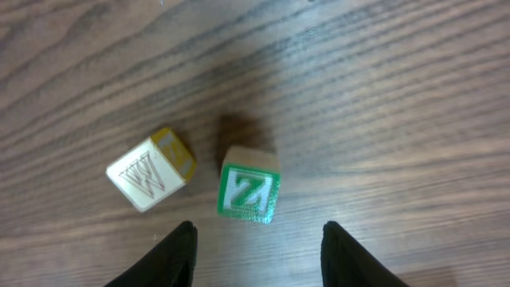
What width must the gripper clear to close on the green-faced block at pixel 250,168? No need to be exact. Write numbers in words. Thirty millimetres
